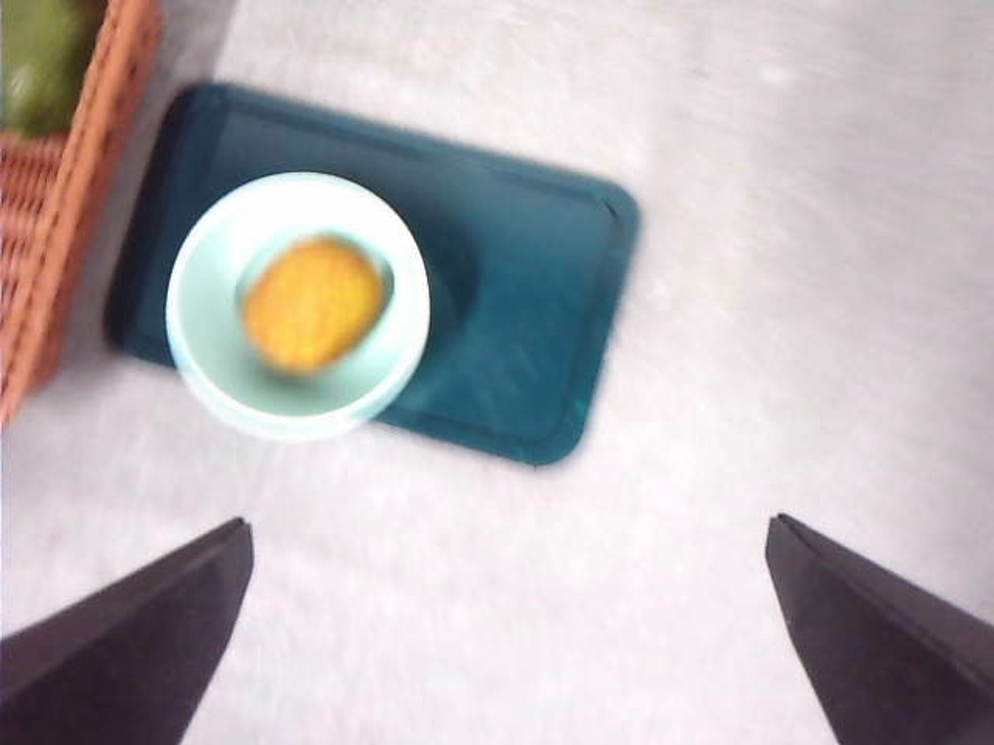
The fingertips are 25.8 cm off the work surface.
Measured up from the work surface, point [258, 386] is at 3.8 cm.
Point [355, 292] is 4.2 cm above the work surface.
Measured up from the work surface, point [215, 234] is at 5.6 cm.
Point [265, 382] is 3.4 cm above the work surface.
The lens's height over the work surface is 38.3 cm.
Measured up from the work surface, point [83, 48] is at 5.2 cm.
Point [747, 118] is 0.0 cm above the work surface.
